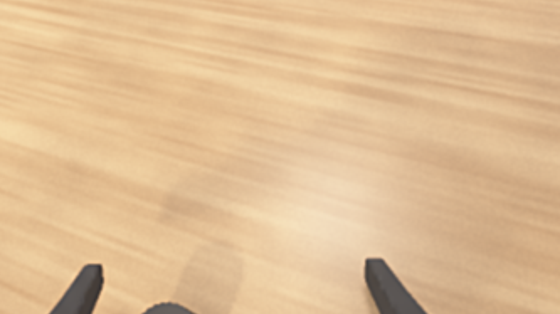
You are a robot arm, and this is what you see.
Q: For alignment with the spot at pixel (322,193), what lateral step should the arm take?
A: My estimate is 1.0 in to the right.
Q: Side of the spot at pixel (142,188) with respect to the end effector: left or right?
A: The spot at pixel (142,188)? left.
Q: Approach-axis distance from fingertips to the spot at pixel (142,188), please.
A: 1.4 in along the approach axis.
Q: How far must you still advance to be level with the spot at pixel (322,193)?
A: About 0.9 in along the axis.
